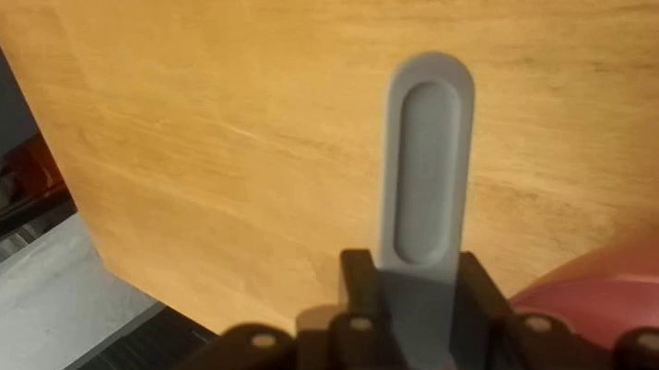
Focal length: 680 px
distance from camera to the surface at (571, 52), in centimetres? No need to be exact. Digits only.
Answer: 23
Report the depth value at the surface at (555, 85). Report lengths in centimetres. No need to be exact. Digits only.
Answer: 24
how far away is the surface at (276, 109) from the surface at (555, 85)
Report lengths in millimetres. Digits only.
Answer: 158
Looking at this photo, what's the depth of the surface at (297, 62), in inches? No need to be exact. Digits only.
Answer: 13
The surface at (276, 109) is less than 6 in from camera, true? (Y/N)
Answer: N
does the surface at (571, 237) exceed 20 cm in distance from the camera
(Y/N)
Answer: Y
